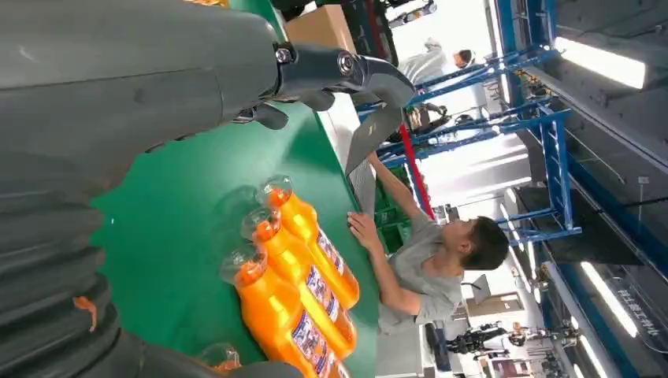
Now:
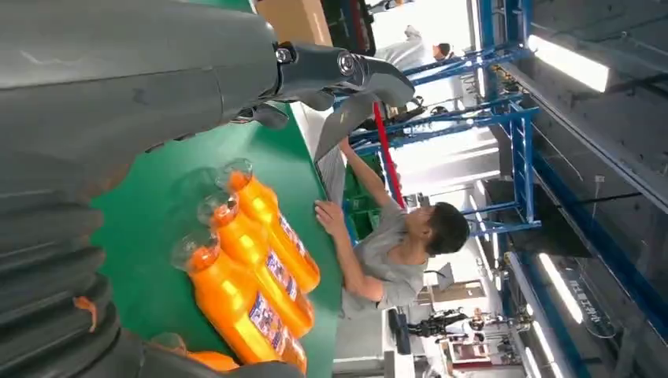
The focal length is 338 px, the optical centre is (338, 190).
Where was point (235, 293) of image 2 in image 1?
[280, 309]
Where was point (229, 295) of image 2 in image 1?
[275, 311]
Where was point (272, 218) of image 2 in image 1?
[312, 234]
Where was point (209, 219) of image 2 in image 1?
[251, 234]
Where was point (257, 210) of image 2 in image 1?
[297, 226]
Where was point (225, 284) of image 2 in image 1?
[271, 300]
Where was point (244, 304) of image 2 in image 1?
[289, 321]
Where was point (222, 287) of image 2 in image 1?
[268, 302]
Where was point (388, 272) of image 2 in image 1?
[424, 285]
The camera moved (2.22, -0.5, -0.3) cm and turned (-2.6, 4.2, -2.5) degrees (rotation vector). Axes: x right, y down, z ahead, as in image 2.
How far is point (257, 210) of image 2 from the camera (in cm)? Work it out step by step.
Match in image 1: (297, 226)
Lens distortion: small
Corrected for the turn = (297, 226) rotated by (2.6, -4.2, 2.5) degrees = (271, 209)
Disparity in x = 271 - 257 = 14 px
Pixels from centre = 271 - 338 = -67 px
Depth = (focal length · move right - pixels from centre · move ahead) / disparity = (338 · 2.22 - (-67) · (-0.3)) / 14 = (750.36 - 20.1) / 14 = 730.26 / 14 = 52.2 cm
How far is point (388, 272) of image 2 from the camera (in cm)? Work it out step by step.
Match in image 1: (424, 285)
Lens distortion: small
Corrected for the turn = (424, 285) rotated by (2.6, -4.2, 2.5) degrees = (393, 270)
Disparity in x = 393 - 388 = 5 px, too small to triangulate
Estimated depth ≈ 118.3 cm
